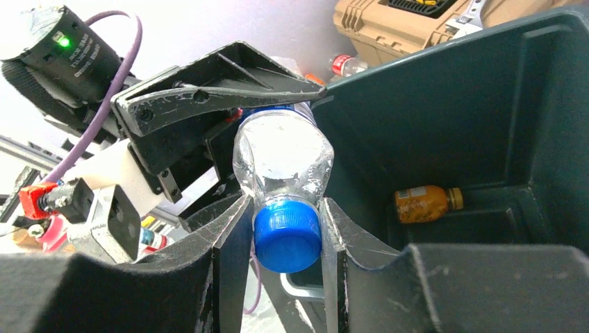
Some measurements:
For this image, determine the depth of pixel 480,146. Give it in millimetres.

467 mm

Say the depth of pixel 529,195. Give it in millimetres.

518 mm

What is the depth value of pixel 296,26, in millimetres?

834 mm

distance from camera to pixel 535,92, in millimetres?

368 mm

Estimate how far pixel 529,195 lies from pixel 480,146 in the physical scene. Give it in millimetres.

152 mm

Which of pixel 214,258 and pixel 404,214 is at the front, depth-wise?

Pixel 214,258

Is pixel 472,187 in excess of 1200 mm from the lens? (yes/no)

No

